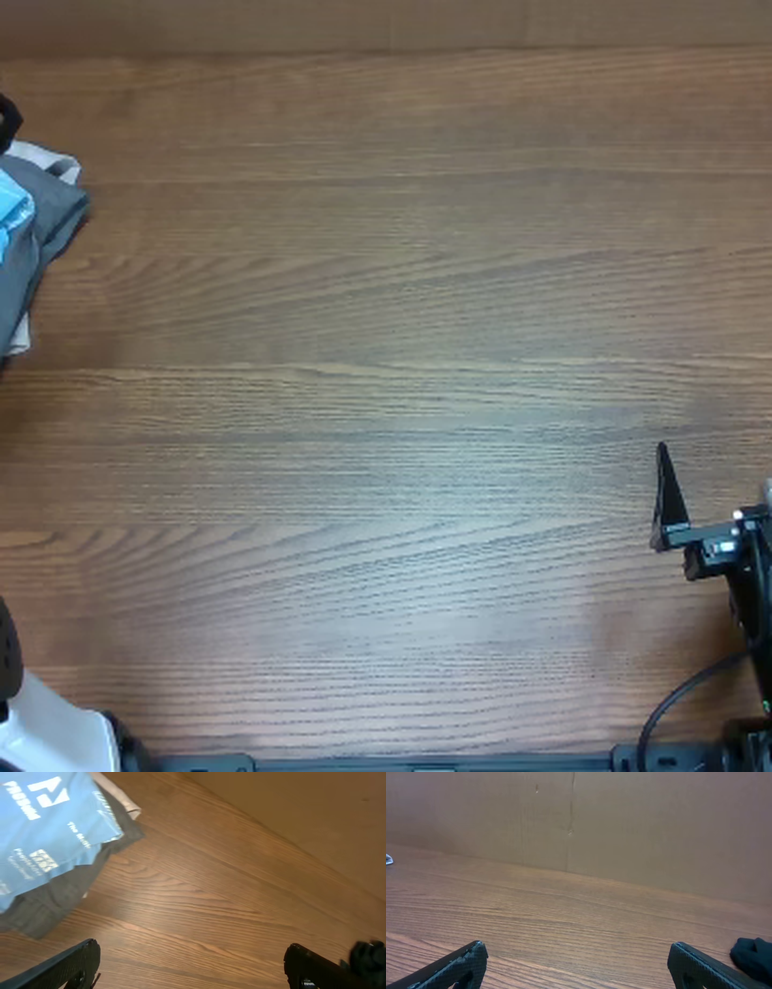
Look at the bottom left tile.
[INFO] Vertical direction from the tool axis to the light blue T-shirt located at (41, 826) in wrist view: up
[INFO] the light blue T-shirt located at (41, 826) side relative to gripper (left/right): left
[INFO] jaw tips to the light blue T-shirt located at (41, 826) forward along the approach axis: 8 inches
